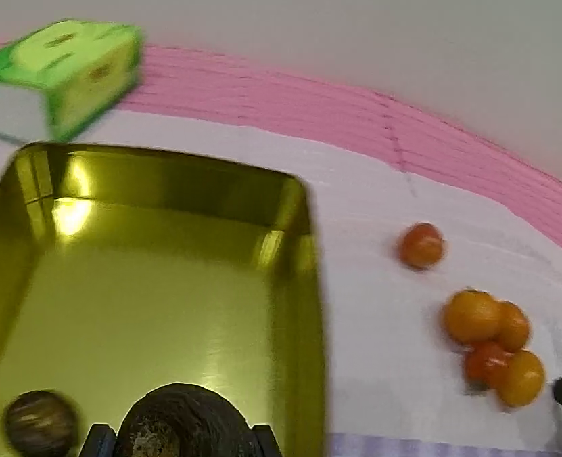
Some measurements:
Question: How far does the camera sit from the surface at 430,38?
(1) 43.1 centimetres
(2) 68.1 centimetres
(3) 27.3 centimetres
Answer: (1) 43.1 centimetres

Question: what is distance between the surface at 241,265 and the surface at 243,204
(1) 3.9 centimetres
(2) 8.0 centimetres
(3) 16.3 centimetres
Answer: (1) 3.9 centimetres

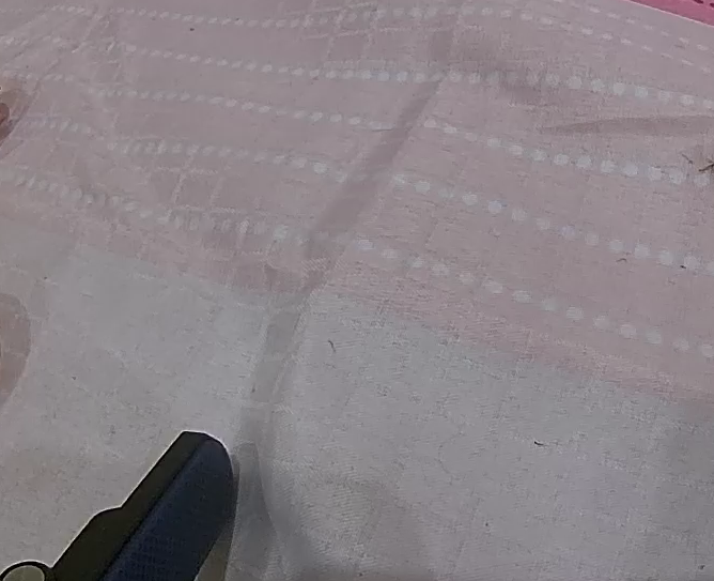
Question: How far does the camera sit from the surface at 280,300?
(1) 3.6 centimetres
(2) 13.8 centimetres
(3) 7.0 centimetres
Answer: (2) 13.8 centimetres

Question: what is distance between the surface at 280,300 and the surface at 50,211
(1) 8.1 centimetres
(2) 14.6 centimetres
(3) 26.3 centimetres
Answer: (1) 8.1 centimetres

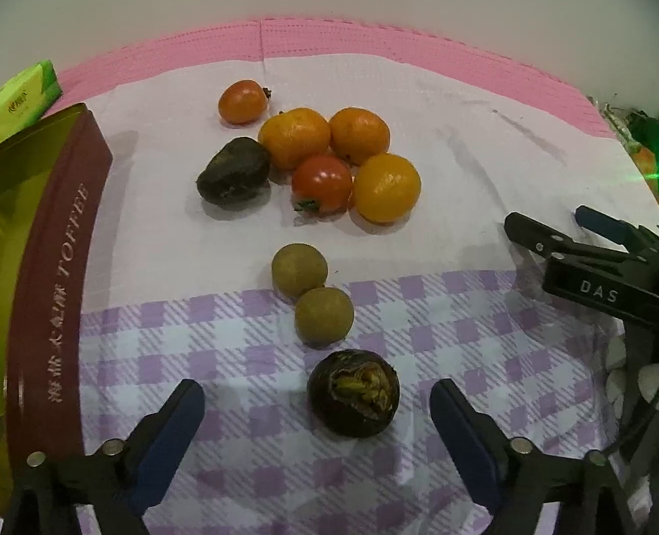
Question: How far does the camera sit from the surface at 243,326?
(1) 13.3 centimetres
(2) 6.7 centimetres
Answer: (1) 13.3 centimetres

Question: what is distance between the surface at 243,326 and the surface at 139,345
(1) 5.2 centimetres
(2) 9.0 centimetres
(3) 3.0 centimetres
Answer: (1) 5.2 centimetres

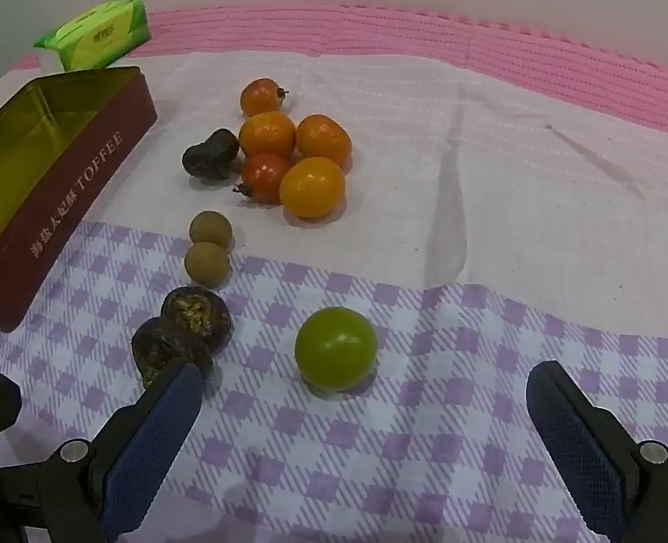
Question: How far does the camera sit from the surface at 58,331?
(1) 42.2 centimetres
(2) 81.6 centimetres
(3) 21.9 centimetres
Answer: (3) 21.9 centimetres

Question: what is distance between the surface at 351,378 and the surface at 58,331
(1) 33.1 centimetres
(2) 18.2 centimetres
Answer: (2) 18.2 centimetres

